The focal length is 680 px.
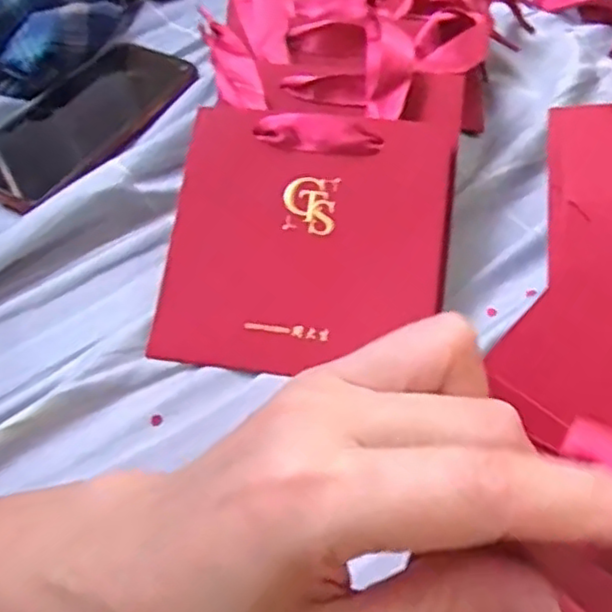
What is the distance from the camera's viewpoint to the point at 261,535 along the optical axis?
0.14m

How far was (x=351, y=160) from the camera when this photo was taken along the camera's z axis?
1.163 ft

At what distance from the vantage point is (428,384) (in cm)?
16.4

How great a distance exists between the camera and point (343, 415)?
6.02 inches

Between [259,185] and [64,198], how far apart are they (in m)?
0.11

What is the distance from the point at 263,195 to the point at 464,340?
0.21m

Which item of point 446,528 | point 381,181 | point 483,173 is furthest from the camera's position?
point 483,173

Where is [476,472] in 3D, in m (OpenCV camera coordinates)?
(0.035, 0.034, 0.138)

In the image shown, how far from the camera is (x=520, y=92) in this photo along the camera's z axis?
1.507ft

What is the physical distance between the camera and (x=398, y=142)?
13.86 inches

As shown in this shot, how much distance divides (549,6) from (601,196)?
0.944 ft

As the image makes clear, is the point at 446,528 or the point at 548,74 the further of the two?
the point at 548,74

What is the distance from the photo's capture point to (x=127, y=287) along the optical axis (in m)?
0.38

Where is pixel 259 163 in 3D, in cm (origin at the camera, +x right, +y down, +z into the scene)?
(-2.4, -7.6, 36.3)

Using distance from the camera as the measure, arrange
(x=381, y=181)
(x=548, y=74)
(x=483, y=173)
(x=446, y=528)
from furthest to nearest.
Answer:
1. (x=548, y=74)
2. (x=483, y=173)
3. (x=381, y=181)
4. (x=446, y=528)

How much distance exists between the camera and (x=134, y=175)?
406 mm

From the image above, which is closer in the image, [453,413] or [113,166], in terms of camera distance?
[453,413]

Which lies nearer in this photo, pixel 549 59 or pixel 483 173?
pixel 483 173

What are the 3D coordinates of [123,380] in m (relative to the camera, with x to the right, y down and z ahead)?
(-0.087, 0.035, 0.340)

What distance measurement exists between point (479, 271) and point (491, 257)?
1.3 cm

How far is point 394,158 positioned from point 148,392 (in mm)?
171

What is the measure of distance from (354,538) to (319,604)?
29mm

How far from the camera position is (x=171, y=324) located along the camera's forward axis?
1.151 ft
